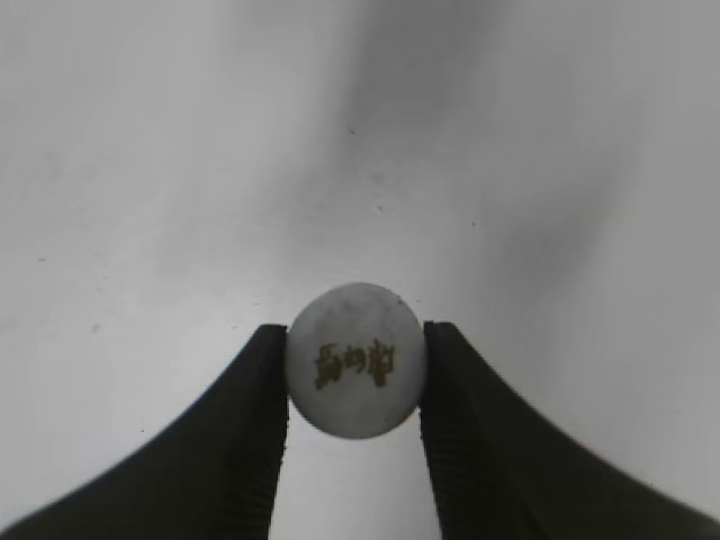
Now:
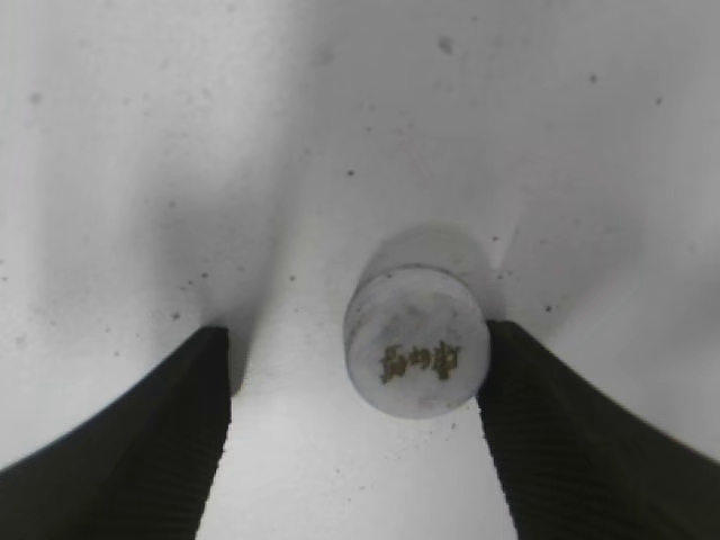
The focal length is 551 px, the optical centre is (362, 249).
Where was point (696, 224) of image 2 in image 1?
[516, 290]
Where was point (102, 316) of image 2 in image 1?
[162, 317]
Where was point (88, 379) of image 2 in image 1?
[143, 359]
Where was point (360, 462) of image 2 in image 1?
[312, 434]
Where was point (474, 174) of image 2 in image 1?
[395, 250]
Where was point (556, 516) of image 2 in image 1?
on the gripper
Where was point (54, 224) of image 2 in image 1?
[147, 256]
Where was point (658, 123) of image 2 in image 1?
[493, 232]
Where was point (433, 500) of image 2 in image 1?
[358, 466]
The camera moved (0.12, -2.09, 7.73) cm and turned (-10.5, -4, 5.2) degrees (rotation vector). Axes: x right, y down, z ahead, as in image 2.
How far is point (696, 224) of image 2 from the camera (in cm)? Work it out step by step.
Same point in image 1: (516, 290)
Lens distortion: small
Without the rotation = (516, 290) rotated by (10.5, 4, -5.2) degrees = (558, 172)
Shift in x = 558 - 696 = -138 px
Pixels from centre = 558 - 362 = 196 px
Depth = (focal length · move right - pixels from centre · move ahead) / shift = (551 · 0.12 - 196 · 7.73) / (-138) = (66.12 - 1515.08) / (-138) = -1448.96 / (-138) = 10.5 cm
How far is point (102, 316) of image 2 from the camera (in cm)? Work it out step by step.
Same point in image 1: (162, 317)
Lens distortion: small
Without the rotation = (162, 317) rotated by (10.5, 4, -5.2) degrees = (208, 231)
Shift in x = 208 - 102 = 106 px
Pixels from centre = 208 - 362 = -154 px
Depth = (focal length · move right - pixels from centre · move ahead) / shift = (551 · 0.12 - (-154) · 7.73) / 106 = (66.12 - (-1190.42)) / 106 = 1256.54 / 106 = 11.9 cm
